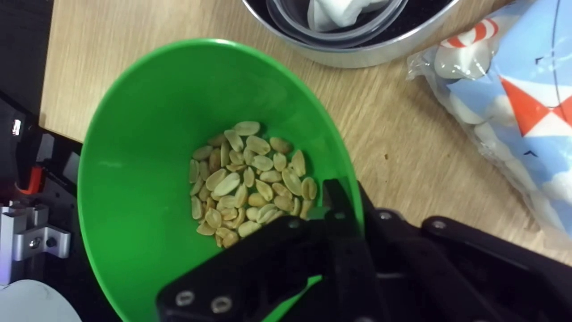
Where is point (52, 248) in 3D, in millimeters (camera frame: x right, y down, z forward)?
(-283, 105, 398)

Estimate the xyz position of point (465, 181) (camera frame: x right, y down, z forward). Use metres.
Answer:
(0.146, 0.015, 0.266)

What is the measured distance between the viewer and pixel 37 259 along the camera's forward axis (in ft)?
1.313

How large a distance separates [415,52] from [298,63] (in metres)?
0.096

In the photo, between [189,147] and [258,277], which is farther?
[189,147]

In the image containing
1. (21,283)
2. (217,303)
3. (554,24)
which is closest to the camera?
(217,303)

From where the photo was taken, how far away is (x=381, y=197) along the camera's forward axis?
283mm

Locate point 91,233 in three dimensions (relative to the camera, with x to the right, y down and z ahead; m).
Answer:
(-0.111, 0.040, 0.188)

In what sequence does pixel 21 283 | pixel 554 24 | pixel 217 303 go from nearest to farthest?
pixel 217 303
pixel 554 24
pixel 21 283

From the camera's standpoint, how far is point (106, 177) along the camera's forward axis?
0.652 ft

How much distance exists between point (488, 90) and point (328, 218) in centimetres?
15.3

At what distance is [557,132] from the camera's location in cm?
19.5

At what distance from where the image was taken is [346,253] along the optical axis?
0.096m

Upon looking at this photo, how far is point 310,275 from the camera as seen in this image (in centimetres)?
12.6

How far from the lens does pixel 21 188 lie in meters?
0.390

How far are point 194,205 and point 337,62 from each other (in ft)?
0.502

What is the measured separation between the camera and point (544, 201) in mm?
220

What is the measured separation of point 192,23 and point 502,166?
0.947 ft

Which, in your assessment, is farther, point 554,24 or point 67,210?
point 67,210

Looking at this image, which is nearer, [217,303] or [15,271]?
[217,303]

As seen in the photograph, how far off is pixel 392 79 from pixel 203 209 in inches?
7.27

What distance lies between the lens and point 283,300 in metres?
0.115

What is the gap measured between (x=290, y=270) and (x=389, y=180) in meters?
0.182
